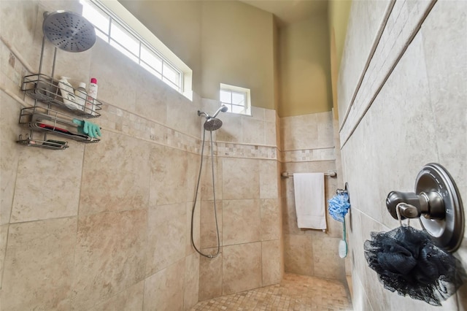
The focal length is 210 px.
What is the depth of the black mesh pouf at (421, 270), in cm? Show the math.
Opposite edges: (372, 231), (450, 296)
True size: about 20.5 cm
Size in pixels = sqrt((450 - 372)^2 + (296 - 231)^2) = 102 px
Depth = focal length * true size / size in pixels = 210 * 20.5 / 102 = 42.2 cm
